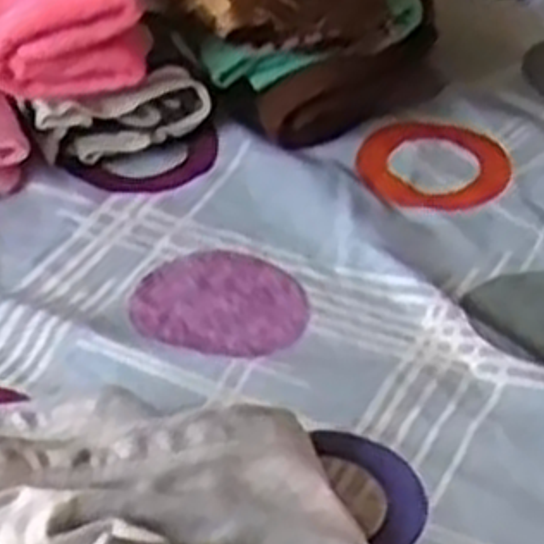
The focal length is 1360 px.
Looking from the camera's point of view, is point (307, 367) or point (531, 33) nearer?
point (307, 367)

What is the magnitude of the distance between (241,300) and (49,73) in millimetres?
170

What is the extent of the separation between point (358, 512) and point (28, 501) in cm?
15.5

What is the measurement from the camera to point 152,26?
84.3cm

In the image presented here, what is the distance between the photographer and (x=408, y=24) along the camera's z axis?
2.626ft

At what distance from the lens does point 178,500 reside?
596 millimetres

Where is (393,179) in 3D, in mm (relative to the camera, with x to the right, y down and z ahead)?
(74, -56, 821)

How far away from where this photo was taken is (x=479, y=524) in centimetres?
63.4

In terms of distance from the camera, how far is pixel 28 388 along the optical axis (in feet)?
2.280

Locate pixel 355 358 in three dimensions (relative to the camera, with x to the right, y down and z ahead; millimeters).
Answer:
(44, 46, 711)

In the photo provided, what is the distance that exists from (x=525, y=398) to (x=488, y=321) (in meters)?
0.062

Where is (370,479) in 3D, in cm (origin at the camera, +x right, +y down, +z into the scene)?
(4.8, 10.0, 65.6)

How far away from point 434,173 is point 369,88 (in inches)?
2.58

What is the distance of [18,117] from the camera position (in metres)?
0.794

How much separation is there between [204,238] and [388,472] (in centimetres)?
19.2

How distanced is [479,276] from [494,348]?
69 mm

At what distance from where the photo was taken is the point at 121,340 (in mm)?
708

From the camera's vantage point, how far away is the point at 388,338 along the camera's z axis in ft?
2.388

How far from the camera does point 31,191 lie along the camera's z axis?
80.2 cm
